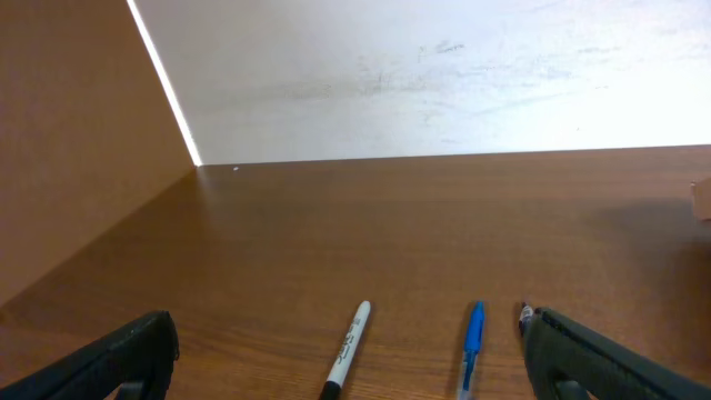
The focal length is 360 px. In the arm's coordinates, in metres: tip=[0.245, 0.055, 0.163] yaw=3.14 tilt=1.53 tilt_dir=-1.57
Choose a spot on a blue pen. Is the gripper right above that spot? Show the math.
Blue pen: pixel (474, 331)
Spot straight below the gripper: below the image
Error right in the image: about 0.071 m
Error up in the image: about 0.132 m
Image right, in the arm's axes = (cos(yaw), sin(yaw)) = (cos(3.14), sin(3.14)) = (-1.000, 0.002)
Image up, in the arm's axes = (-sin(yaw), cos(yaw)) = (-0.002, -1.000)
Move = error right * image right + error up * image up = 0.071 * (-1.000, 0.002) + 0.132 * (-0.002, -1.000) = (-0.071, -0.132) m
New position = tip + move = (0.245, 0.055) + (-0.071, -0.132) = (0.174, -0.077) m
Length of the move = sqrt((-0.071)^2 + (-0.132)^2) = 0.150 m
Lined up (within 0.02 m)? 0.150 >= 0.02, so no
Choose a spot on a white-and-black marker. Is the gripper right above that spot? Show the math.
White-and-black marker: pixel (337, 377)
Spot straight below the gripper: below the image
Error right in the image: about -0.039 m
Error up in the image: about 0.105 m
Image right, in the arm's axes = (cos(yaw), sin(yaw)) = (cos(3.14), sin(3.14)) = (-1.000, 0.002)
Image up, in the arm's axes = (-sin(yaw), cos(yaw)) = (-0.002, -1.000)
Move = error right * image right + error up * image up = -0.039 * (-1.000, 0.002) + 0.105 * (-0.002, -1.000) = (0.039, -0.105) m
New position = tip + move = (0.245, 0.055) + (0.039, -0.105) = (0.284, -0.050) m
Length of the move = sqrt(0.039^2 + (-0.105)^2) = 0.112 m
Lined up (within 0.02 m)? 0.112 >= 0.02, so no
